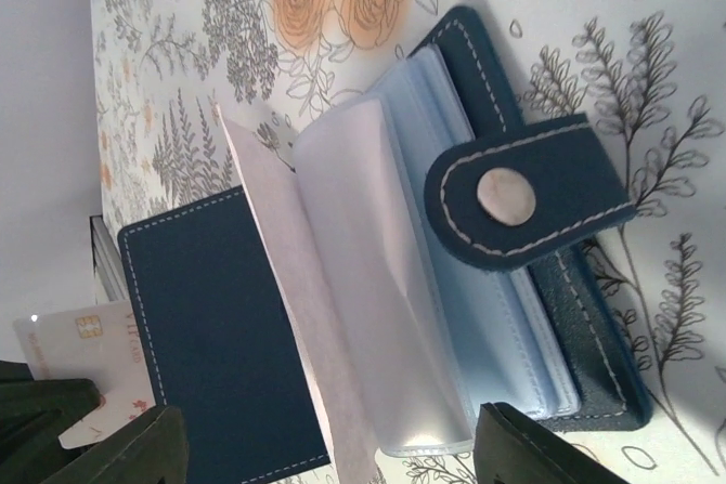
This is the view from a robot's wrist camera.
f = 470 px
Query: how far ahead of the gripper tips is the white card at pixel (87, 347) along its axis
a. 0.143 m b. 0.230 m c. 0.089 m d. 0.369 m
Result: c.
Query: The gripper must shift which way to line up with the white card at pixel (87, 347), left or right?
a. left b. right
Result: a.
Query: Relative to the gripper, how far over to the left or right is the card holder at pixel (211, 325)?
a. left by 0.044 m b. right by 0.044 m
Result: a.
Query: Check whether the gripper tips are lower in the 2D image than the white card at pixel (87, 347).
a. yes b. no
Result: a.
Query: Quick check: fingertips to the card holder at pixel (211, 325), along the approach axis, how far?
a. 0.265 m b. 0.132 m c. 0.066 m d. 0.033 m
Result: c.
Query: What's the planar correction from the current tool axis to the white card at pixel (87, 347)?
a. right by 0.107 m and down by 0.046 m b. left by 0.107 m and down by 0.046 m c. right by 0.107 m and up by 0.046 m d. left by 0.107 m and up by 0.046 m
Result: b.
